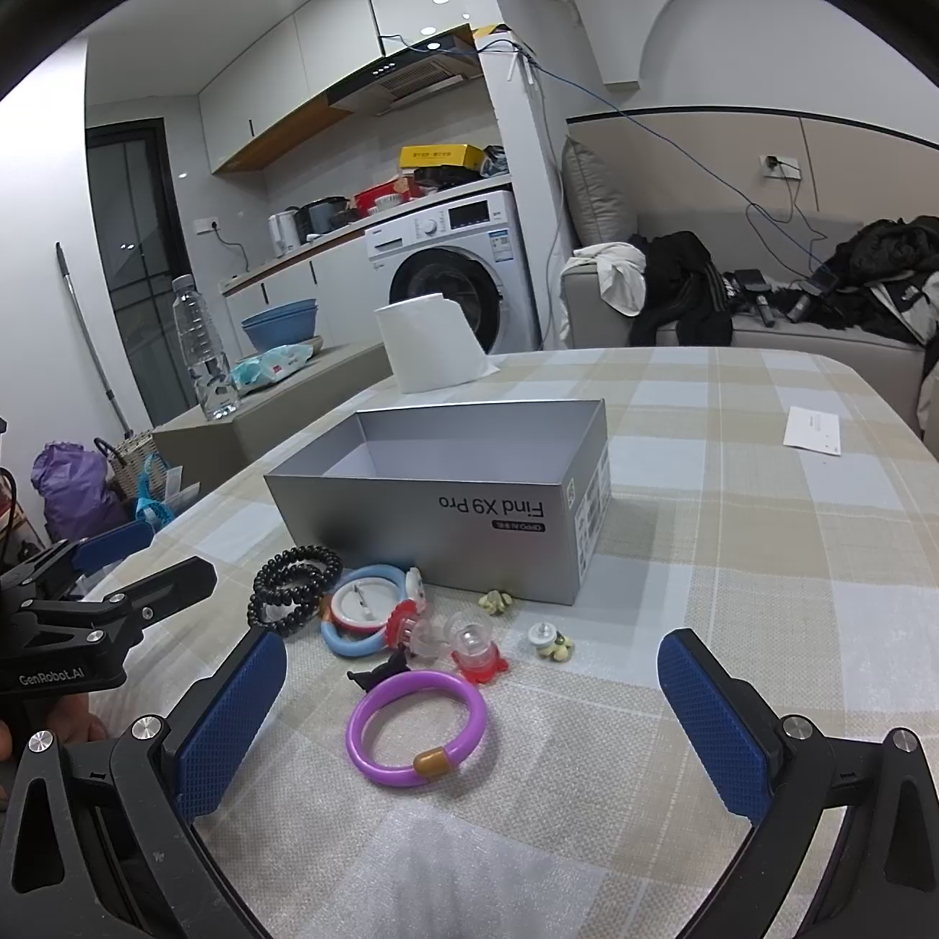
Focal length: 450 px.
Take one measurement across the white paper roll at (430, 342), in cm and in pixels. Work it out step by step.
Physical size ≈ 11.7 cm
Edges: (388, 356), (471, 329)
Apparent size = √((471 − 388)² + (356 − 329)²) = 87 px
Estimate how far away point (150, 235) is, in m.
1.556
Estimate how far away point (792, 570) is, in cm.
17.8
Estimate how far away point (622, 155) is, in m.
1.319
